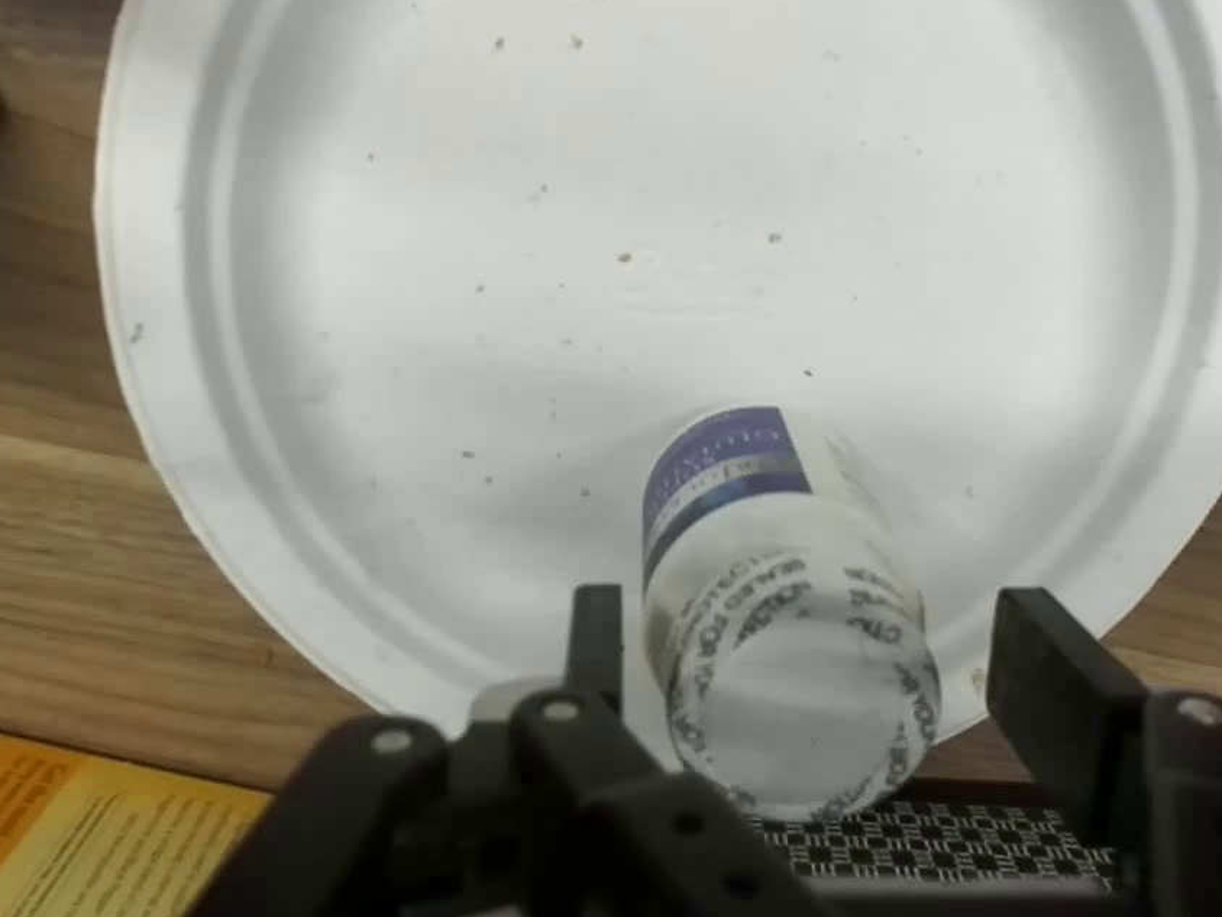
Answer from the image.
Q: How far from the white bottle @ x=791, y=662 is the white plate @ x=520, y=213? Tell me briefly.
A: Looks like 10.8 cm.
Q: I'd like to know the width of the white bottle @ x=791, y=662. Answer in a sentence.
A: I'd put it at 4.0 cm.
